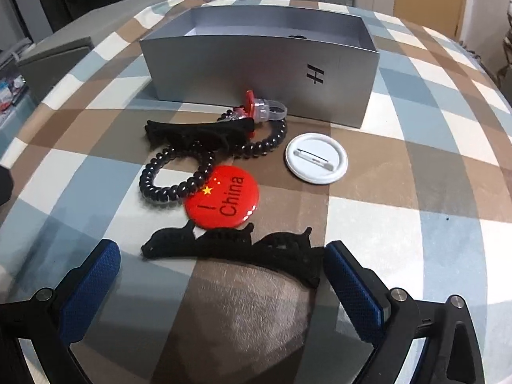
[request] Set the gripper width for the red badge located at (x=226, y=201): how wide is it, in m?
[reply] 0.042 m
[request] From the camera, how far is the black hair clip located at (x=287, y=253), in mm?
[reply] 111 mm
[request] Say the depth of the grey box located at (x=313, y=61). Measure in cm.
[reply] 13.9 cm
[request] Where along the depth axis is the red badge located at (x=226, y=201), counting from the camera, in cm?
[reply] 13.3 cm
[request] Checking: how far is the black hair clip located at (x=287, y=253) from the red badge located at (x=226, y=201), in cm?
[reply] 4.4 cm
